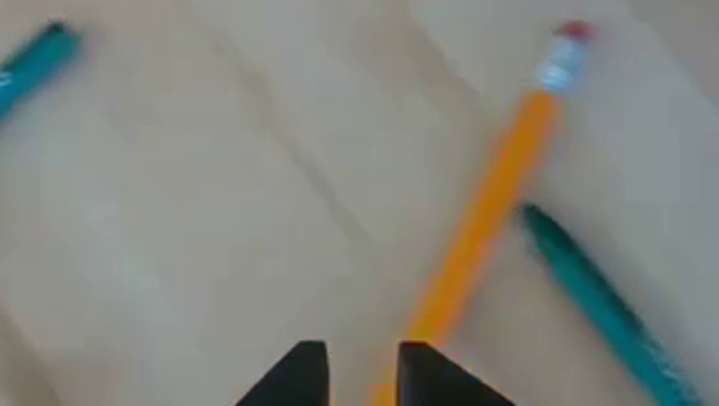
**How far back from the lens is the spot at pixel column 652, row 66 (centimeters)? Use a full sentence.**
The estimated depth of the spot at pixel column 652, row 66 from the camera is 18.7cm.

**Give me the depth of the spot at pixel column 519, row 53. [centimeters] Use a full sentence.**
The camera's distance to the spot at pixel column 519, row 53 comes out to 18.8cm.

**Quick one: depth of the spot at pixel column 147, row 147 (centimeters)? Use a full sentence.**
In camera coordinates, the spot at pixel column 147, row 147 has a depth of 18.2cm.

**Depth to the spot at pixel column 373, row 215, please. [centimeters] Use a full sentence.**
From where the picture was taken, the spot at pixel column 373, row 215 is about 17.8cm away.

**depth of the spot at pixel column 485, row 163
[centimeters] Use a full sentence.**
The camera is separated from the spot at pixel column 485, row 163 by 18.1cm.

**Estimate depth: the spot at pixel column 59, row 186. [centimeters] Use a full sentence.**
The estimated depth of the spot at pixel column 59, row 186 from the camera is 17.9cm.

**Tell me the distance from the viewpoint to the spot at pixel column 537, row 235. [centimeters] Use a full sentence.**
The camera sees the spot at pixel column 537, row 235 at a depth of 17.3cm.

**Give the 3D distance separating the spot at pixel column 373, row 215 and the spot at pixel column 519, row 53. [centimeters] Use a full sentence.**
The real-world distance between the spot at pixel column 373, row 215 and the spot at pixel column 519, row 53 is approximately 5.5cm.

